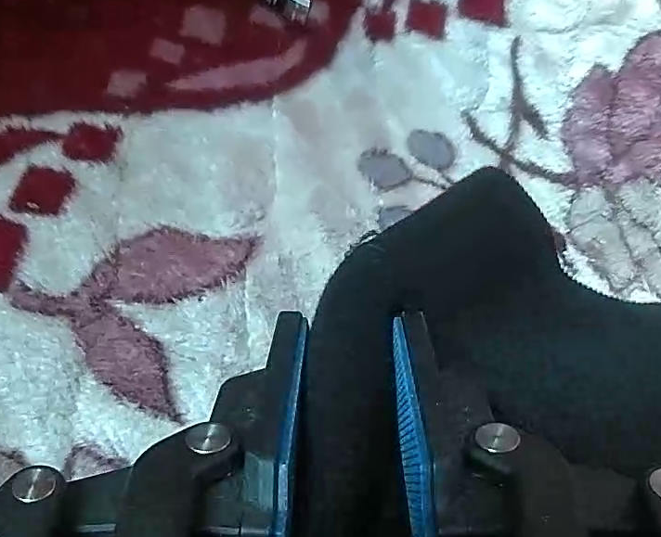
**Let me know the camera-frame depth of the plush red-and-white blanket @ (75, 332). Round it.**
I'd estimate 0.17m.

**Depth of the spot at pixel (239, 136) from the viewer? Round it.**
Its depth is about 0.23m.

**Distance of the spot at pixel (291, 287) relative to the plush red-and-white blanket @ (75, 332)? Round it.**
Approximately 0.08m.

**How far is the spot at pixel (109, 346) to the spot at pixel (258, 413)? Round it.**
Somewhere around 0.10m.

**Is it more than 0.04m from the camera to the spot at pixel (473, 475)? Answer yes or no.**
yes

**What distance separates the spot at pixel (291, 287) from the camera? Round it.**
I'd estimate 0.20m.

